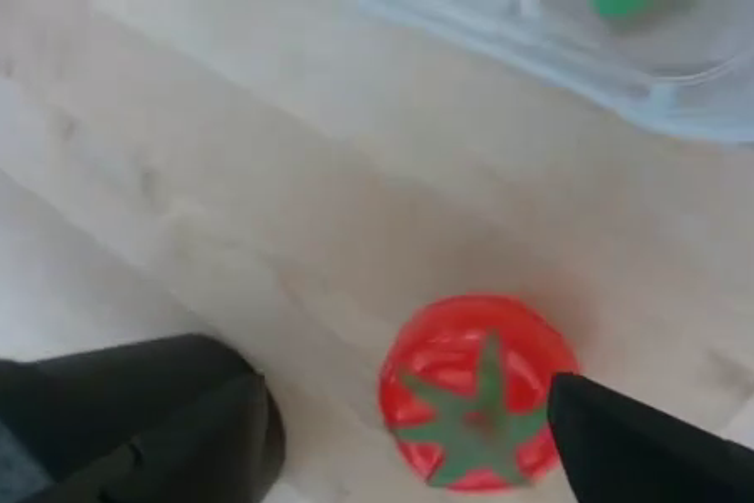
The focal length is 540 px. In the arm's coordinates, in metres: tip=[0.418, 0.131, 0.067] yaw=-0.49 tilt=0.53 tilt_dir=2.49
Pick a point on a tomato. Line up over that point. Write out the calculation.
Tomato: pixel (476, 394)
Going straight down, the gripper lands at: (465, 356)
Error right in the image ≈ 0.004 m
Error up in the image ≈ -0.008 m
Image right, in the arm's axes = (cos(yaw), sin(yaw)) = (cos(-0.49), sin(-0.49)) = (0.882, -0.471)
Image up, in the arm's axes = (-sin(yaw), cos(yaw)) = (0.471, 0.882)
Move = error right × image right + error up × image up = 0.004 × (0.882, -0.471) + (-0.008) × (0.471, 0.882) = (0.000, -0.009) m
Target = tip + move = (0.418, 0.131) + (0.000, -0.009) = (0.418, 0.122) m
Length of the move = √(0.000² + (-0.009)²) = 0.009 m
Lined up before the move (within 0.02 m)? 0.009 < 0.02, so yes
